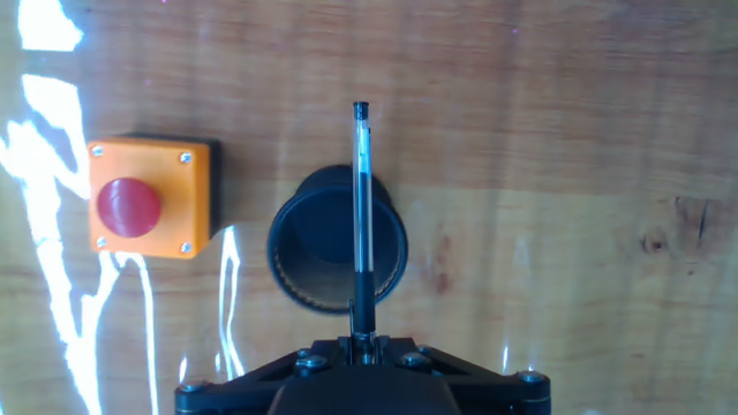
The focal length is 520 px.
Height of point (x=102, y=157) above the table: 6.3 centimeters
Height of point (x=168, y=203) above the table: 6.3 centimeters
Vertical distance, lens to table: 39.7 centimeters
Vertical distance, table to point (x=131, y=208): 8.4 centimeters
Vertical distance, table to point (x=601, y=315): 0.0 centimeters
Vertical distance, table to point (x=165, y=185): 6.3 centimeters
